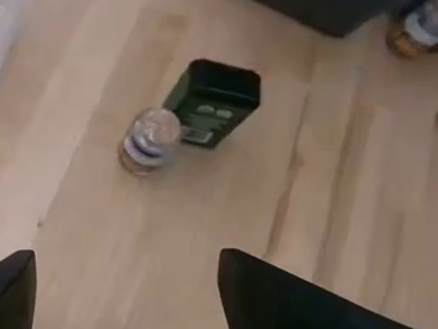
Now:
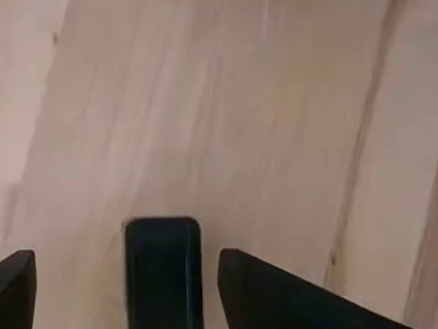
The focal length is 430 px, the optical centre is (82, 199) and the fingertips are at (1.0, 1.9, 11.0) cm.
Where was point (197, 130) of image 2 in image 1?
[132, 316]
